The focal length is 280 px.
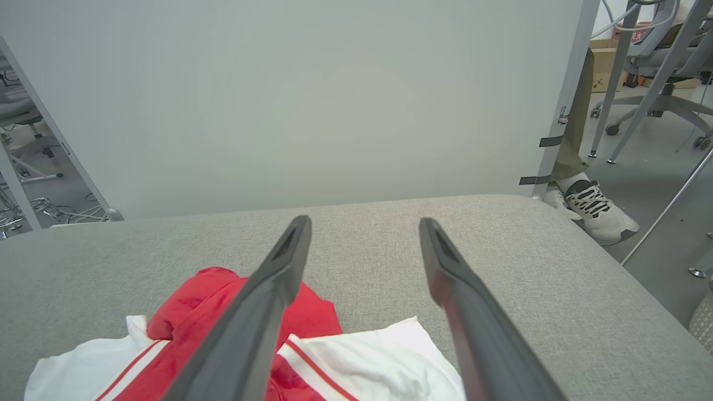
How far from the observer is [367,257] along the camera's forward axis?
1.135 feet

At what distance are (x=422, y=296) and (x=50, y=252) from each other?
0.589m

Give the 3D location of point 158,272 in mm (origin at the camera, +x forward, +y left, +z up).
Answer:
(351, 257, -96)

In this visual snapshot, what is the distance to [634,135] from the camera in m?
1.489

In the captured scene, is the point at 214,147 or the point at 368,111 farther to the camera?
the point at 214,147

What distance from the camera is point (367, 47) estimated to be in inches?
20.08

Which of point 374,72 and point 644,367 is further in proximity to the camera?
point 374,72

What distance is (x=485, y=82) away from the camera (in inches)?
20.67

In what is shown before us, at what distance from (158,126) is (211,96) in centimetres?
17.0

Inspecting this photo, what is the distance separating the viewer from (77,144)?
0.690m

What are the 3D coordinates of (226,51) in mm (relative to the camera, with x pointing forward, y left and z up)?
(535, 255, 294)

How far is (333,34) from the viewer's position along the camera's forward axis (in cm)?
50.3

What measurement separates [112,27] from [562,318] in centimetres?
87.2

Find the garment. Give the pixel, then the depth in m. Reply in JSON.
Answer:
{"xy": [335, 356], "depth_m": 0.205}

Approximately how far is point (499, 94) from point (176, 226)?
2.115 ft

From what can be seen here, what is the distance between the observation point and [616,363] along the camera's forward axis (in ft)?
0.720

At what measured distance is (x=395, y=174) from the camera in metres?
0.648

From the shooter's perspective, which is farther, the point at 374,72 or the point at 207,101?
the point at 207,101
